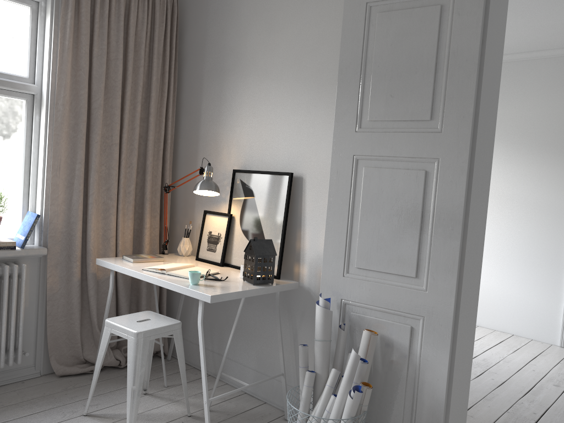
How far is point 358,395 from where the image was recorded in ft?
6.75

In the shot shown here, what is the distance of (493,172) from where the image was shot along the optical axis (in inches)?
198

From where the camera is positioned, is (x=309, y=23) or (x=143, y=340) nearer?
(x=143, y=340)

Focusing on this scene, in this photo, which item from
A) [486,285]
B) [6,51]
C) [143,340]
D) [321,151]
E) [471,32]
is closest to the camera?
[471,32]

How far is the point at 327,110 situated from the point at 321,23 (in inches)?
19.4

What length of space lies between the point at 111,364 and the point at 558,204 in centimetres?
414

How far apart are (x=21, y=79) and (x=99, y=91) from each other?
0.45 meters

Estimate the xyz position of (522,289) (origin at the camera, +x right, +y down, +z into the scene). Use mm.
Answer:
(2378, 788, 4830)

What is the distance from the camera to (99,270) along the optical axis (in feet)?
10.5

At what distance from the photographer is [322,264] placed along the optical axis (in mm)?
2497

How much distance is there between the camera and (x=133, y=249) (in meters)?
3.43

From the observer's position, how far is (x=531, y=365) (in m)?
4.00

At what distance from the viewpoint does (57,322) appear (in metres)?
3.07

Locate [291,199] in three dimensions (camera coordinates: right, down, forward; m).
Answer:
(0.05, -0.06, 2.85)

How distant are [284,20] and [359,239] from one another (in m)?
1.42

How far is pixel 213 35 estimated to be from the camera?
3328 mm

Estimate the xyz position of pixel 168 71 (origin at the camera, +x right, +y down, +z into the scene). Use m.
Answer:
(-0.81, -0.99, 3.49)

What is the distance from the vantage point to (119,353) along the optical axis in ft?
10.7

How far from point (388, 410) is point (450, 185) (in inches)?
42.9

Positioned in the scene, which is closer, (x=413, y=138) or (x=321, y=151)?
(x=413, y=138)

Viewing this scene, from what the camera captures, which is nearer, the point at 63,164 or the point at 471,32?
the point at 471,32

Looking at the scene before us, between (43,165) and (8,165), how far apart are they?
199mm

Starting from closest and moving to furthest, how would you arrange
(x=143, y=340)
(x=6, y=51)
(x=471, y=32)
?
(x=471, y=32) < (x=143, y=340) < (x=6, y=51)
